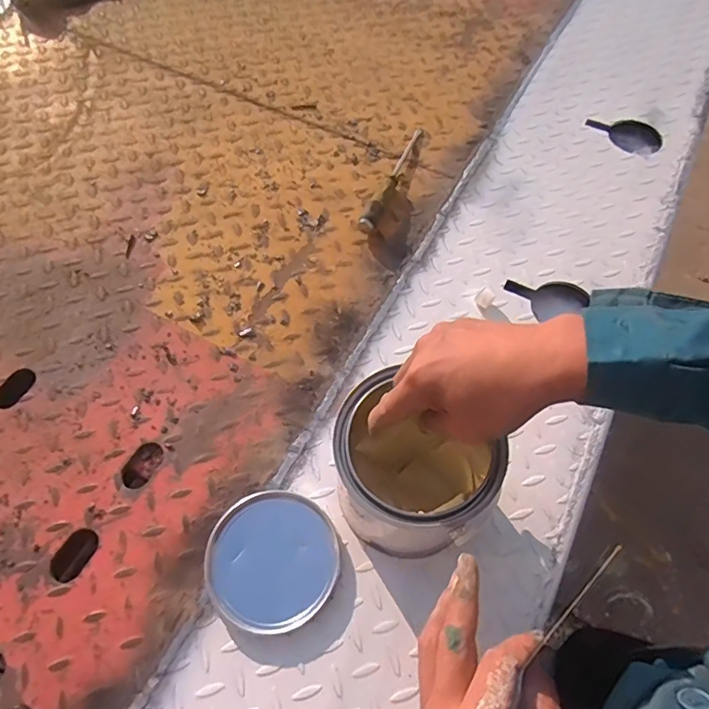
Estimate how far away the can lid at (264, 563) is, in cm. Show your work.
Opposite edges: (269, 490), (269, 636)
Actual size across the view ≈ 15.2 cm
Apparent size = 636 - 490 = 146 px
Focal length ≈ 510 px
Depth = focal length · actual size / apparent size = 510 · 15.2 / 146 = 53.1 cm
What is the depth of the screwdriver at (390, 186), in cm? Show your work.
Opposite edges: (420, 128), (363, 231)
Actual size across the view ≈ 18.3 cm
Apparent size = √((420 - 363)² + (231 - 128)²) = 118 px
Depth = focal length · actual size / apparent size = 510 · 18.3 / 118 = 79.1 cm
